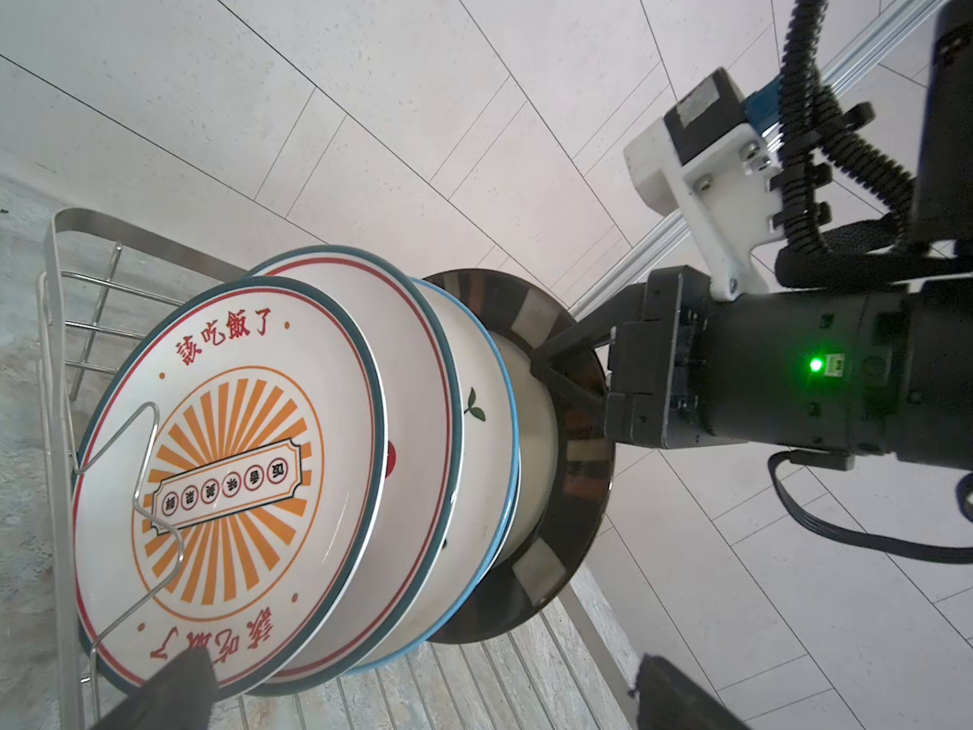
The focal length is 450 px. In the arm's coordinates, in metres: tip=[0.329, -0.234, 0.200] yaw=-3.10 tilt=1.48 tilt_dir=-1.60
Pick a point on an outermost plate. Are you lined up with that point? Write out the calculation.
Outermost plate: pixel (218, 474)
Spot straight below the gripper: below the image
Error right in the image: about -0.043 m
Error up in the image: about 0.115 m
Image right, in the arm's axes = (cos(yaw), sin(yaw)) = (cos(-3.10), sin(-3.10)) = (-0.999, -0.042)
Image up, in the arm's axes = (-sin(yaw), cos(yaw)) = (0.042, -0.999)
Move = error right * image right + error up * image up = -0.043 * (-0.999, -0.042) + 0.115 * (0.042, -0.999) = (0.048, -0.113) m
Target = tip + move = (0.329, -0.234) + (0.048, -0.113) = (0.377, -0.347) m
Distance to move = sqrt(0.048^2 + (-0.113)^2) = 0.123 m
Lined up (within 0.02 m)? 0.123 >= 0.02, so no
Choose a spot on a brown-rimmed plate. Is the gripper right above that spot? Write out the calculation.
Brown-rimmed plate: pixel (584, 487)
Spot straight below the gripper: below the image
Error right in the image: about 0.116 m
Error up in the image: about 0.133 m
Image right, in the arm's axes = (cos(yaw), sin(yaw)) = (cos(-3.10), sin(-3.10)) = (-0.999, -0.042)
Image up, in the arm's axes = (-sin(yaw), cos(yaw)) = (0.042, -0.999)
Move = error right * image right + error up * image up = 0.116 * (-0.999, -0.042) + 0.133 * (0.042, -0.999) = (-0.110, -0.138) m
Target = tip + move = (0.329, -0.234) + (-0.110, -0.138) = (0.219, -0.372) m
Distance to move = sqrt((-0.110)^2 + (-0.138)^2) = 0.176 m
Lined up (within 0.02 m)? 0.176 >= 0.02, so no
